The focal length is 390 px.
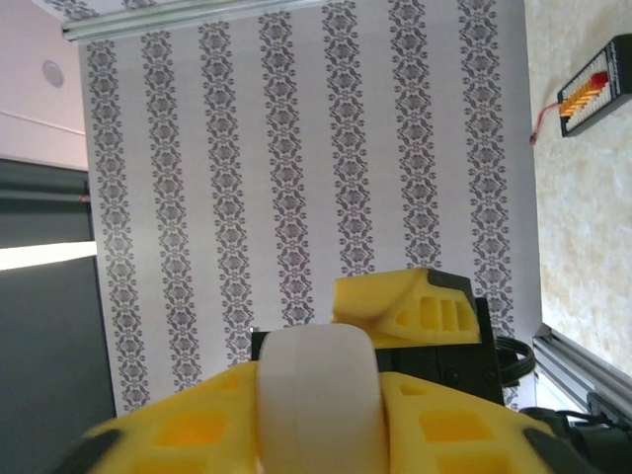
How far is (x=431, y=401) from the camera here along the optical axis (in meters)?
0.073

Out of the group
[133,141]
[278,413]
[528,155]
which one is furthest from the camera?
[133,141]

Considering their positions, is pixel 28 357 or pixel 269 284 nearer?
pixel 269 284

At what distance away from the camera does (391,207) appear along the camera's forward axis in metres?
0.800

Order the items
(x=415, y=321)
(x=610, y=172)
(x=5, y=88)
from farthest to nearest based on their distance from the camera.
(x=5, y=88) > (x=610, y=172) > (x=415, y=321)

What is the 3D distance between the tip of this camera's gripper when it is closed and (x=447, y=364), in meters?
0.092

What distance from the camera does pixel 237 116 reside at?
2.725 ft

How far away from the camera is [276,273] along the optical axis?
0.841m

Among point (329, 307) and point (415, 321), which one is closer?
point (415, 321)

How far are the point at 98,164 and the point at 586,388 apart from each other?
3.376 ft

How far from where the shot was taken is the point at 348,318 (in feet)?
0.473

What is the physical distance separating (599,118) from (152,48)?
0.845 m

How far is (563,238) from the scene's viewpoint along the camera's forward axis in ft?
2.003

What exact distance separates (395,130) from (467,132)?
0.141 metres

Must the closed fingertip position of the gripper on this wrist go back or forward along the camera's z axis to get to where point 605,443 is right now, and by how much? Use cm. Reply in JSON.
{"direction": "forward", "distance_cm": 34.8}

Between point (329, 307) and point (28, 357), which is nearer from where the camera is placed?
point (329, 307)

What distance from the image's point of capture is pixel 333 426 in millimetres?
77

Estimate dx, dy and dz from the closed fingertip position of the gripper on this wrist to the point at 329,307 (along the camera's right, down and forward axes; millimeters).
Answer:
(27, 106, 737)

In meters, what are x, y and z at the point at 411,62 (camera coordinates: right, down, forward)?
(0.192, -0.360, 0.779)

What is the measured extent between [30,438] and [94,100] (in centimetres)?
121.3

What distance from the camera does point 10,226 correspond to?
1403 mm

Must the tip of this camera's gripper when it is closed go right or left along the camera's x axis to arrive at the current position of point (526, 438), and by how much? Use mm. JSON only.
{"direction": "right", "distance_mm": 32}

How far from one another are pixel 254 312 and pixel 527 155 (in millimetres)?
644

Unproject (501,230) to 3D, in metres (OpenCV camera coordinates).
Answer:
(0.367, -0.021, 0.767)

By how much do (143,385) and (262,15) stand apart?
2.866ft

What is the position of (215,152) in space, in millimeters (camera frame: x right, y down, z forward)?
(-218, -192, 841)

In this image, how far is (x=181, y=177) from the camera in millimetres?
854
